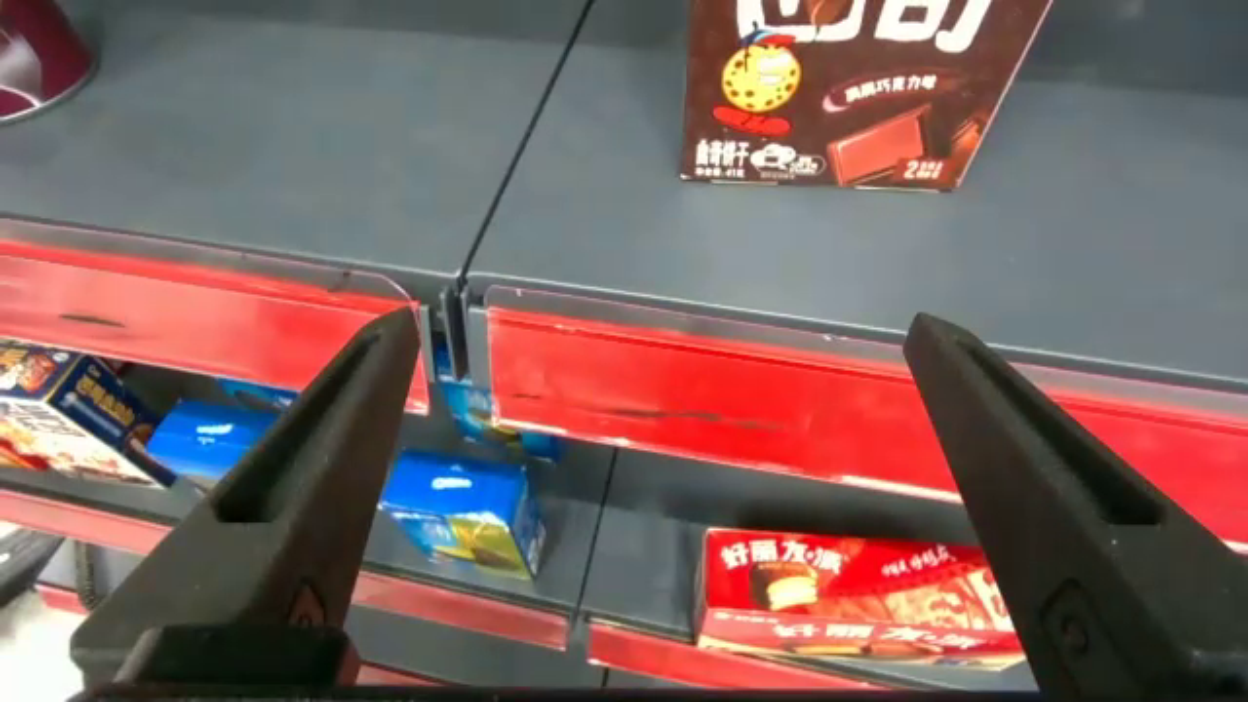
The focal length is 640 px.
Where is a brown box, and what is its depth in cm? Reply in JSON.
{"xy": [847, 88], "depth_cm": 19.4}
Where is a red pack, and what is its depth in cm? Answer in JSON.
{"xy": [804, 595], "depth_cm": 43.4}
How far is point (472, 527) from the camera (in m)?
0.456
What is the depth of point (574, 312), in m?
0.199
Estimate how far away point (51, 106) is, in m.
0.261
